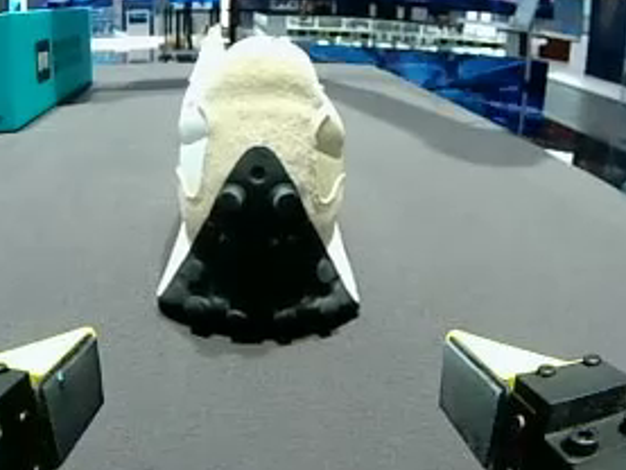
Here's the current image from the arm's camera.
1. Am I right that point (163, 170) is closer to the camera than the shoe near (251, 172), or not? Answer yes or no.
No
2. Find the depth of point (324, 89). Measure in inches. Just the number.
30.2
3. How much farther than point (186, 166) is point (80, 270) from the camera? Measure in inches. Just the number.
1.5
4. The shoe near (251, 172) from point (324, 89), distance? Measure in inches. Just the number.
25.0
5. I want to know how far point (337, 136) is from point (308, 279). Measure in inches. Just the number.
2.4
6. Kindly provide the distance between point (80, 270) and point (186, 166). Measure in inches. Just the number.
3.8
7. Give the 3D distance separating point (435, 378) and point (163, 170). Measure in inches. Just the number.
11.3
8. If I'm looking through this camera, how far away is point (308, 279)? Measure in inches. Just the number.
7.9
